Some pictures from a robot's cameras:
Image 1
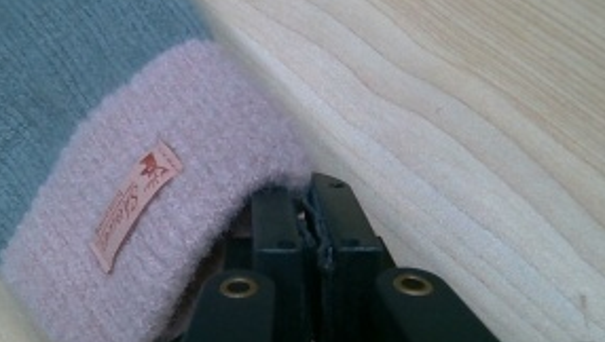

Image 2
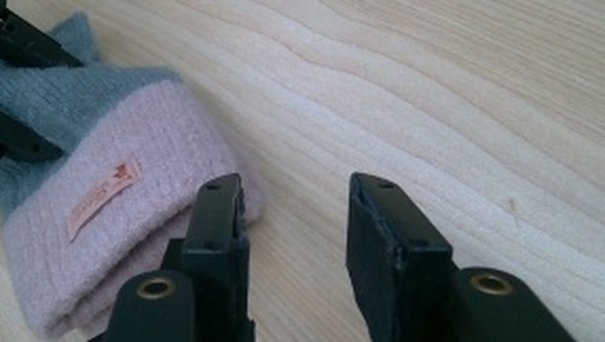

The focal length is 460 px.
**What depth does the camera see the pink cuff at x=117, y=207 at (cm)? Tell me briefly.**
Maybe 14.3 cm.

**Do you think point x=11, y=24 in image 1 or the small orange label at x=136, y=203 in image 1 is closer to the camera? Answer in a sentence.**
It looks like the small orange label at x=136, y=203 in image 1 is nearer.

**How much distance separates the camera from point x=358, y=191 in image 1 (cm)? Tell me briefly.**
Maybe 16.1 cm.

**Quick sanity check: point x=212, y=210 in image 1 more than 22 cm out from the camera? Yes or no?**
No.

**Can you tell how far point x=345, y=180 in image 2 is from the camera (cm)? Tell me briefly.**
About 17.1 cm from the camera.

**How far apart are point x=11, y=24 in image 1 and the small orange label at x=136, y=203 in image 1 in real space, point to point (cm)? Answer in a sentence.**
The distance is about 10.1 cm.

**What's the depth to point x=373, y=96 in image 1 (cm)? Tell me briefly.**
17.5 cm or so.

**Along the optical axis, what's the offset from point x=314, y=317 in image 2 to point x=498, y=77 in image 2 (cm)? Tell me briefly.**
Something like 3.0 cm.

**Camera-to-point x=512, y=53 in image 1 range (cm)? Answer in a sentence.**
It's about 18.1 cm away.

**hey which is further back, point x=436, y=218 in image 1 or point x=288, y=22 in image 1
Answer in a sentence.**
The more distant is point x=288, y=22 in image 1.

